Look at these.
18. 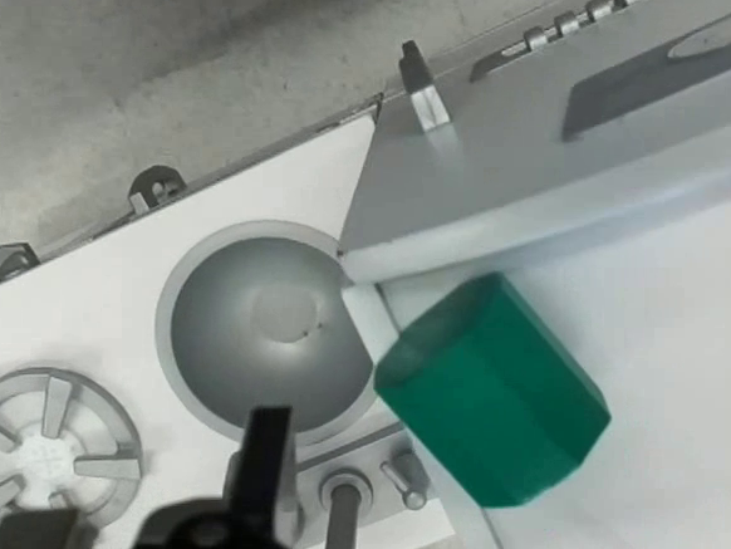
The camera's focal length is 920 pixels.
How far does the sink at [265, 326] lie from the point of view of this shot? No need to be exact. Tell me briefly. 653 mm from the camera.
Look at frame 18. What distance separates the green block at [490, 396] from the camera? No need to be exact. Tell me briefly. The green block at [490, 396] sits about 197 mm away.
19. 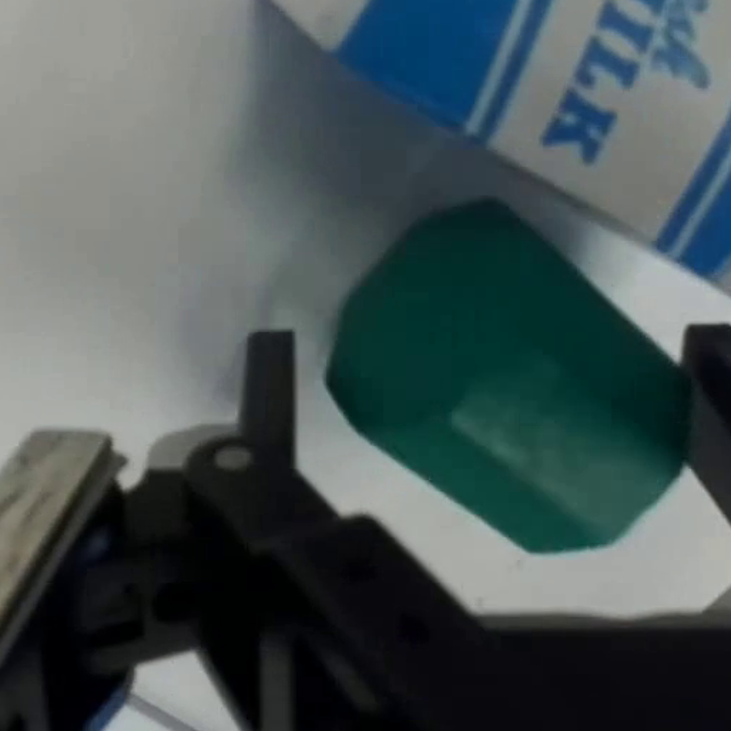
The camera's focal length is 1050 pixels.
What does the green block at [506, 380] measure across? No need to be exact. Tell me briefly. Probably around 38 mm.
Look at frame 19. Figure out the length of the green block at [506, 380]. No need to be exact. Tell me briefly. Maybe 55 mm.
